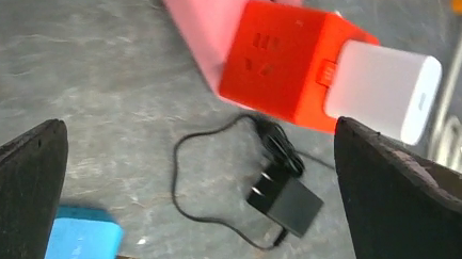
For a two-finger grasp, how wide is the black adapter seen at (281, 196)? Tell me briefly.
Answer: 34 mm
Which is closer to where the photo was taken from, the blue plug seen at (85, 236) or the black adapter seen at (281, 196)? Tell me briefly.
Answer: the blue plug
Tell me the distance between the black adapter seen at (281, 196) and the blue plug seen at (85, 236). Answer in a sentence.
Answer: It's about 139 mm.
